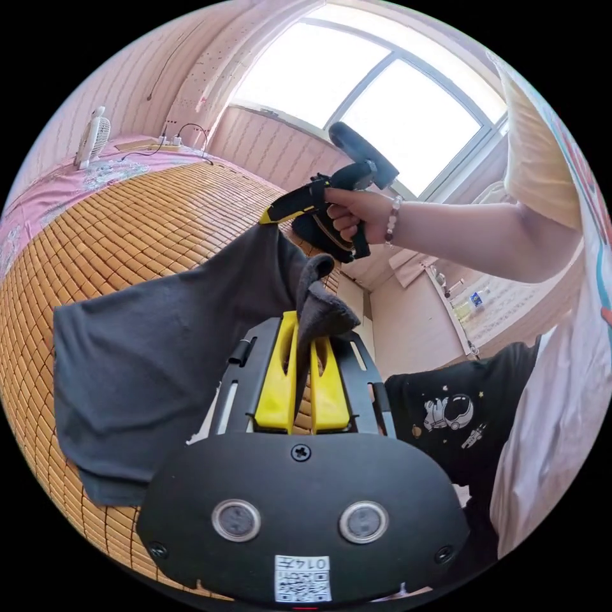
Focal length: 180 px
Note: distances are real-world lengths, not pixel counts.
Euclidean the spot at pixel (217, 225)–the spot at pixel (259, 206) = 237 mm
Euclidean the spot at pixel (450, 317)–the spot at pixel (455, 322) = 56 mm
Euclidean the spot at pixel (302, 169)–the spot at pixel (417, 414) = 1508 mm
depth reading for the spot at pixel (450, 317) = 891 mm
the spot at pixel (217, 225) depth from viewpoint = 407 mm
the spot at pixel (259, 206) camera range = 577 mm
